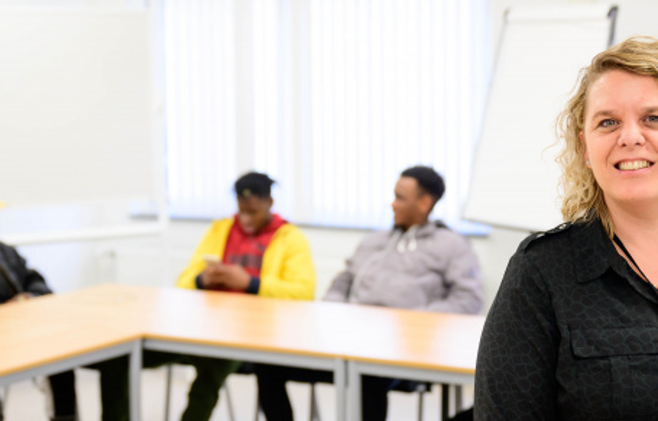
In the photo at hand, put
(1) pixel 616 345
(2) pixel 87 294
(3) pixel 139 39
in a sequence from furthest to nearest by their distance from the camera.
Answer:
1. (3) pixel 139 39
2. (2) pixel 87 294
3. (1) pixel 616 345

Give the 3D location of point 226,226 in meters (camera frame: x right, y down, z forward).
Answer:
(-0.44, 0.07, 4.90)

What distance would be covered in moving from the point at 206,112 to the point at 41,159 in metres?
1.19

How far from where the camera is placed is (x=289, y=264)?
469 cm

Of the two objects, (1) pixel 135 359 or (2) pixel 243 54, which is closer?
(1) pixel 135 359

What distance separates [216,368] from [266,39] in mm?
2564

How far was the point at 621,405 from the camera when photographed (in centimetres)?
161

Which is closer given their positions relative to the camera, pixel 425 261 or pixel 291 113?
pixel 425 261

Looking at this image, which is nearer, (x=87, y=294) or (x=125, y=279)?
(x=87, y=294)

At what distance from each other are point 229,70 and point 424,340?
3.15 m

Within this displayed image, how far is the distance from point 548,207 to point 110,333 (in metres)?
1.92

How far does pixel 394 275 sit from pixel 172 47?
265 cm

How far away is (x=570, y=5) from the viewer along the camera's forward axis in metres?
5.14

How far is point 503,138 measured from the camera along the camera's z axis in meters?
5.00

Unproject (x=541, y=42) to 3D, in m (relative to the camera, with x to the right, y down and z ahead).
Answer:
(0.93, -0.74, 4.99)

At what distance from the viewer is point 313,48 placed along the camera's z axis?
245 inches

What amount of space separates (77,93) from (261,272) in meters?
1.66

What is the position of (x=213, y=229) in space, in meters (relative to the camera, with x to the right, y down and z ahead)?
(-0.50, 0.08, 4.90)

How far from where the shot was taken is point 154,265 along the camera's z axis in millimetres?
6653

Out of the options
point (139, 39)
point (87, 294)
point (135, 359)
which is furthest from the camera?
point (139, 39)

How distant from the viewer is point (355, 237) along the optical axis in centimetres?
619

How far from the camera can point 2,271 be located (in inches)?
181

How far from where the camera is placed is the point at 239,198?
4707mm
